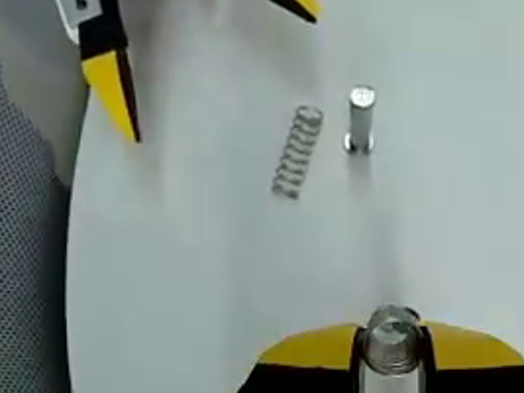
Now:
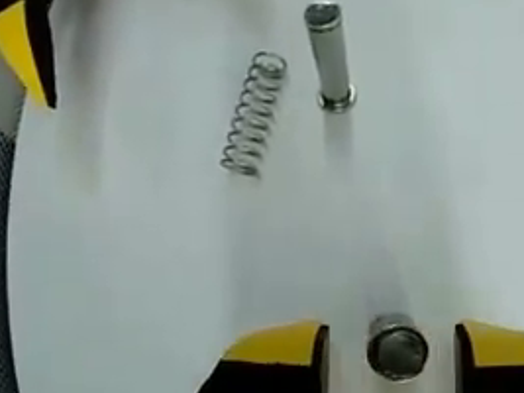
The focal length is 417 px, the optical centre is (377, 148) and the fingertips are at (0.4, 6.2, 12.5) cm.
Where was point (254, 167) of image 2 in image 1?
[296, 193]
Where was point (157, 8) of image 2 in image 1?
[213, 48]
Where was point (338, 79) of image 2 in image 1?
[363, 132]
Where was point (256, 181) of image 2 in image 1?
[296, 204]
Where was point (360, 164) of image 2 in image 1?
[375, 197]
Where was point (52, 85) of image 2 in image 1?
[136, 122]
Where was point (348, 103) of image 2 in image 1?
[368, 150]
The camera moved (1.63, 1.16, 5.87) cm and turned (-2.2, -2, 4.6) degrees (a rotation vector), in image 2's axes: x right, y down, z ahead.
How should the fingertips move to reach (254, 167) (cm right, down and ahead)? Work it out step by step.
Same point in image 1: (296, 193)
Lens distortion: small
With the camera's turn undone = (296, 193) rotated by (2.2, 2, -4.6) degrees = (314, 182)
Shift in x = 314 - 254 = 60 px
Pixels from centre = 314 - 377 = -63 px
Depth = (focal length * move right - pixels from centre * move ahead) / shift = (417 * 1.63 - (-63) * 5.87) / 60 = (679.71 - (-369.81)) / 60 = 1049.52 / 60 = 17.5 cm
Right of the camera = (x - centre x) * depth / focal length = (254 - 377) * 17.5 / 417 = -5.2 cm
Down from the camera = (y - centre y) * depth / focal length = (167 - 148) * 17.5 / 417 = 0.8 cm
Offset = (right, down, depth) - fingertips = (-5.2, 0.8, 17.5) - (0.4, 6.2, 12.5) = (-5.6, -5.4, 5.0) cm
Between the fingers? no
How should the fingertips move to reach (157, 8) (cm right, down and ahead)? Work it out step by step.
Same point in image 1: (213, 48)
Lens distortion: too large to triangulate
Depth ≈ 20.0 cm
Right of the camera ≈ -12.2 cm
Down from the camera ≈ -7.7 cm
Offset = (right, down, depth) - fingertips = (-12.2, -7.7, 20.0) - (0.4, 6.2, 12.5) = (-12.6, -13.9, 7.5) cm
Between the fingers? no
